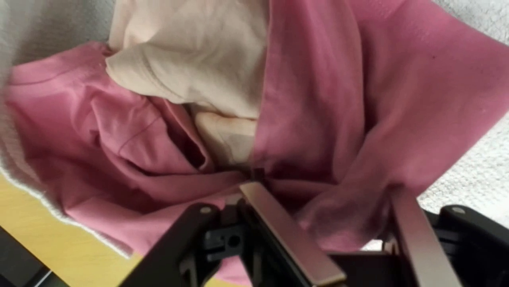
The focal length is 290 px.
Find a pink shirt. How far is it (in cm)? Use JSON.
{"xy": [421, 99], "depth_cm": 13.2}
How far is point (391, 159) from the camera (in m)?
0.129
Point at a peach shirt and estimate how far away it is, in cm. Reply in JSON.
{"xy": [210, 52], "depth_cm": 15.7}
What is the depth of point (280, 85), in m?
0.152
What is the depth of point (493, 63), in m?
0.122
